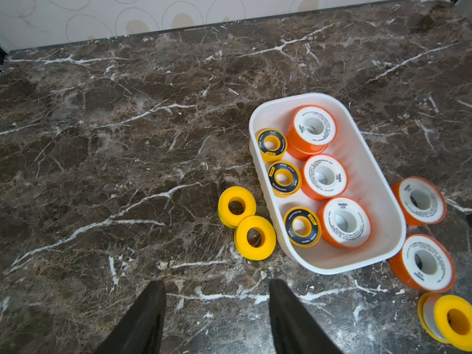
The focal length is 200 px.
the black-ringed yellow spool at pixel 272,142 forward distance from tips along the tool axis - 288 millimetres
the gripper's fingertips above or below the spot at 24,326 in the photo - above
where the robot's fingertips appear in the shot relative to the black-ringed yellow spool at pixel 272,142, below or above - below
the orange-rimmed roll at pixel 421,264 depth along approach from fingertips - 147 millimetres
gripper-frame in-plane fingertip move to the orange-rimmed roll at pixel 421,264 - 310 millimetres to the right and 158 millimetres down
